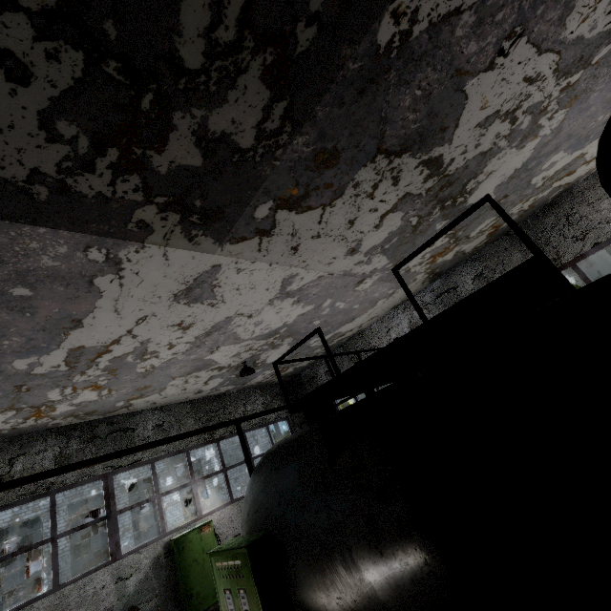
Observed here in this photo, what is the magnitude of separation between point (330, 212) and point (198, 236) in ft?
8.01

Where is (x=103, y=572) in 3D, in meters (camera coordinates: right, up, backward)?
(-5.78, -7.64, -8.75)

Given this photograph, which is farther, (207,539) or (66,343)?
(207,539)

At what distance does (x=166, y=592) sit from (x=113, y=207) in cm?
1151

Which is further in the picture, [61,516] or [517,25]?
[61,516]

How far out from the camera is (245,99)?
136 inches

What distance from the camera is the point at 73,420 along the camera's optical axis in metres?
9.95

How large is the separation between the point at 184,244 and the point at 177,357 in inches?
188

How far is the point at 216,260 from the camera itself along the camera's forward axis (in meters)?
5.69

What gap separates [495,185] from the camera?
285 inches

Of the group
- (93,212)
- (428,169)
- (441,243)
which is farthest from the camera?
(441,243)

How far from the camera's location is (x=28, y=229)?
380 cm

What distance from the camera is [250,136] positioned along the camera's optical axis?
12.7ft

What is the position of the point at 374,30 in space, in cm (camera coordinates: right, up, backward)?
(76, 302, -335)

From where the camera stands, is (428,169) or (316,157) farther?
(428,169)

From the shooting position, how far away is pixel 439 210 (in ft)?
23.8

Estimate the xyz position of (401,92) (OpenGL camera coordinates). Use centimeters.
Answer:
(130, 288, -413)

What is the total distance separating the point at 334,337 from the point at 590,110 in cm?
986

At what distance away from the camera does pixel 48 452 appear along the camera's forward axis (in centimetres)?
941

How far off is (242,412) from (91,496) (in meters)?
23.9

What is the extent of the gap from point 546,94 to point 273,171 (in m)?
4.94

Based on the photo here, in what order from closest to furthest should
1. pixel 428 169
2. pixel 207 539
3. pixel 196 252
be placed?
pixel 196 252 → pixel 428 169 → pixel 207 539

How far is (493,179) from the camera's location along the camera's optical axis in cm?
697
